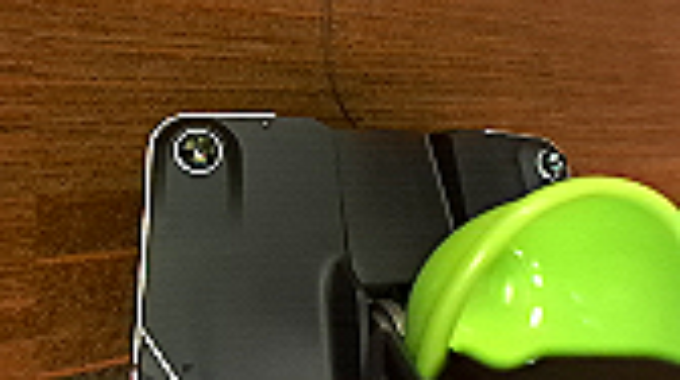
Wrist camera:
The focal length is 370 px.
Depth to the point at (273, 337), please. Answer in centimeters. 40.2
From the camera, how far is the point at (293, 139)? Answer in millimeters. 475
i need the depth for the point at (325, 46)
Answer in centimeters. 85.3
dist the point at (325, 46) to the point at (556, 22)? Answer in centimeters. 75.5
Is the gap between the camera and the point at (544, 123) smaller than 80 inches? Yes
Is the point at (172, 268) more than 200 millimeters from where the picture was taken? Yes
